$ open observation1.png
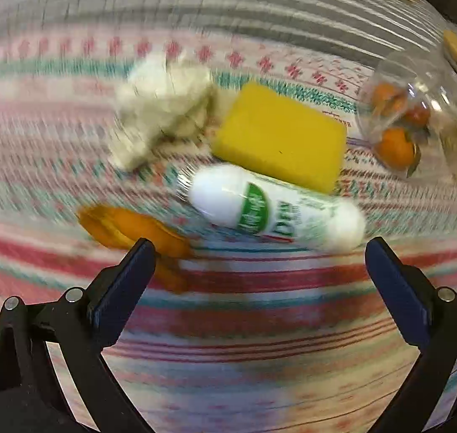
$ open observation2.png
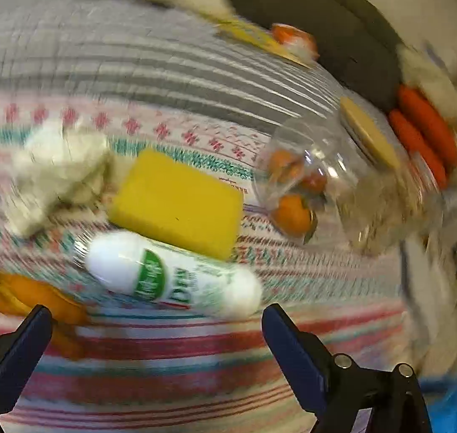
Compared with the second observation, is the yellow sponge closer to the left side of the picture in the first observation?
no

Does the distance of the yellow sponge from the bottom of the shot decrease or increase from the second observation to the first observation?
increase

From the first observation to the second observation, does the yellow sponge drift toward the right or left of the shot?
left

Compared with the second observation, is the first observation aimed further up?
no

